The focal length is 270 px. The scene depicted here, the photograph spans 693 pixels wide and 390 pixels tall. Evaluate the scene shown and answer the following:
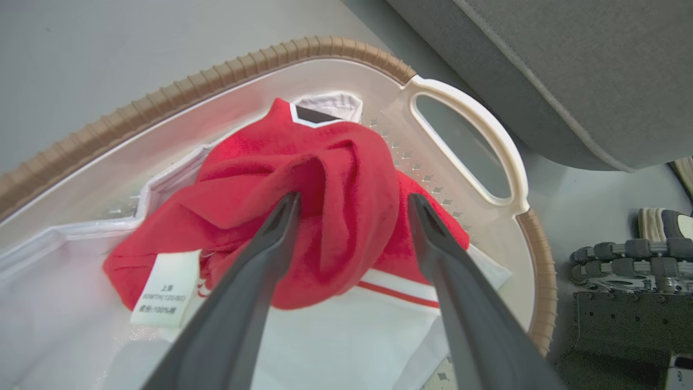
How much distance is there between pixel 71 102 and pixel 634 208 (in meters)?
0.874

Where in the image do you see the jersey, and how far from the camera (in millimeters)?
[336,216], 98 millimeters

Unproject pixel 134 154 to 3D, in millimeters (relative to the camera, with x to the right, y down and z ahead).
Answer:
(-100, -15, 122)

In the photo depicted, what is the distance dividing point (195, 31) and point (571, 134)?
1.483 feet

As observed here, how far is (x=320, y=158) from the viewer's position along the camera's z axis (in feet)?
0.319

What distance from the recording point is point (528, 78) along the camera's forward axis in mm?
287

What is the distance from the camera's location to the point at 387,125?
0.209 m

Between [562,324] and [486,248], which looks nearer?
[486,248]

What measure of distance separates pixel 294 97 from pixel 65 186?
0.405 ft

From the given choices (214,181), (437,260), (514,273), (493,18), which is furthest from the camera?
(493,18)

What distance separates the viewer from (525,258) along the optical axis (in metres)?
0.179

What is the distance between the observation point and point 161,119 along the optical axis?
0.120 m

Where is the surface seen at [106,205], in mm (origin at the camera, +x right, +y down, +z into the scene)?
(-119, 9, 127)

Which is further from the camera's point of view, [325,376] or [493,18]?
[493,18]

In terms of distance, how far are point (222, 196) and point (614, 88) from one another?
354 mm

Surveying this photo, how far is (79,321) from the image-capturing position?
12.8 cm

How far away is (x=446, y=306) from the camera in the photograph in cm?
7.3

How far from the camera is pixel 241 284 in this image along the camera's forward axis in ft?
0.223

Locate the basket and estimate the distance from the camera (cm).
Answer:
[325,45], 15.3 cm
